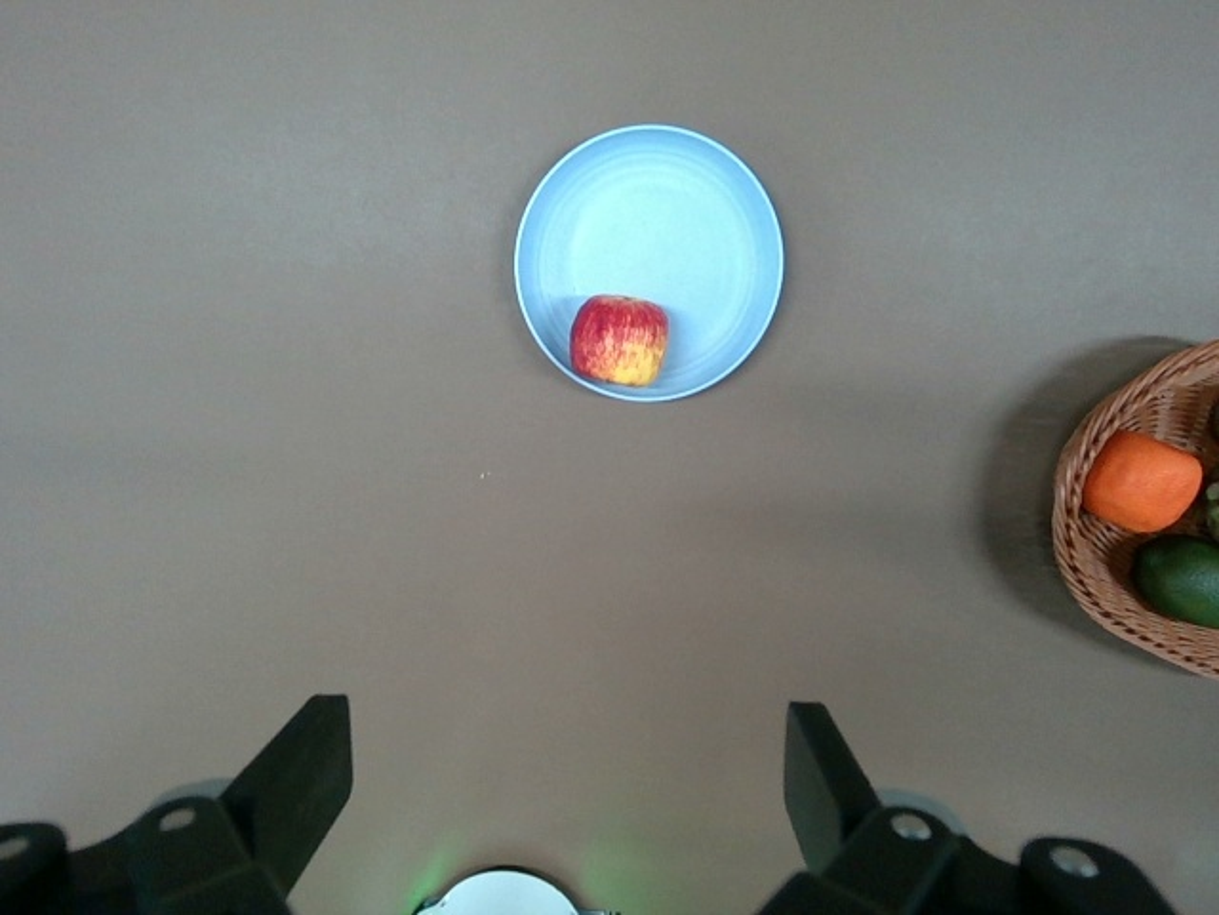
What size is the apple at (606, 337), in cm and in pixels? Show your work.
Real size ≈ 6.8 cm
Opposite edges: (571, 331), (665, 347)
Apparent size = sqrt((665 - 571)^2 + (347 - 331)^2) = 95 px
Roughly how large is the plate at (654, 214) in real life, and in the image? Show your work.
Real size ≈ 20.0 cm
Opposite edges: (638, 401), (659, 127)
Apparent size = sqrt((659 - 638)^2 + (401 - 127)^2) = 275 px
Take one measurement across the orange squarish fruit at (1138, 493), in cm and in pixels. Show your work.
Real size ≈ 6.9 cm
Opposite edges: (1123, 527), (1162, 442)
Apparent size = sqrt((1162 - 1123)^2 + (527 - 442)^2) = 94 px
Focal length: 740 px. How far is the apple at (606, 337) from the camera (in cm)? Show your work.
Distance = focal length * real size / apparent size = 740 * 6.8 / 95 = 53.0 cm
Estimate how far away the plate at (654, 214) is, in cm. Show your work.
Distance = focal length * real size / apparent size = 740 * 20.0 / 275 = 53.8 cm
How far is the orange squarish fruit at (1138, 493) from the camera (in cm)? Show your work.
Distance = focal length * real size / apparent size = 740 * 6.9 / 94 = 54.3 cm
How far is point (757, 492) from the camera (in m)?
0.611
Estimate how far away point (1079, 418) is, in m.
0.590
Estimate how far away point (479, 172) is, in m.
0.558
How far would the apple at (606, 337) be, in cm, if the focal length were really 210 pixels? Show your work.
Distance = focal length * real size / apparent size = 210 * 6.8 / 95 = 15.0 cm
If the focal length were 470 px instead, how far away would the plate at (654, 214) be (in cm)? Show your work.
Distance = focal length * real size / apparent size = 470 * 20.0 / 275 = 34.2 cm
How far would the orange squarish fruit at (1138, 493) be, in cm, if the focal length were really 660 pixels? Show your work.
Distance = focal length * real size / apparent size = 660 * 6.9 / 94 = 48.4 cm
